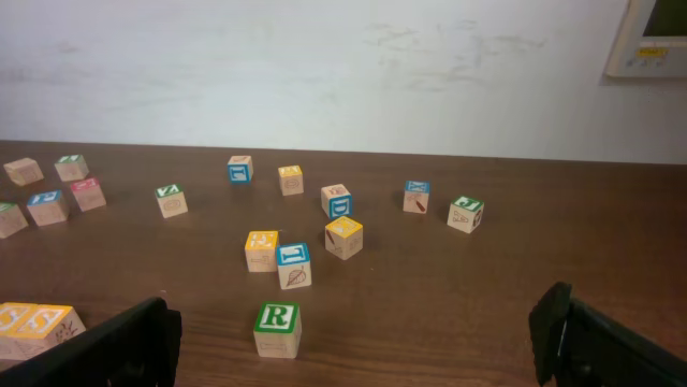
Give me the range from the camera to point (391, 280). In m, please. Roughly is fine.

0.35 meters

How far is point (126, 65) from me, looking through this camera in m? Roughly is fine.

0.59 meters

Distance from camera to point (72, 141) minus distance to point (194, 166): what is it in m? Roughly is fine.

0.10 meters

Give me the depth of point (666, 74). In m, please. Roughly is fine.

0.51 meters

how far point (72, 141) from point (46, 278)
In m, please. Roughly is fine.

0.45 meters

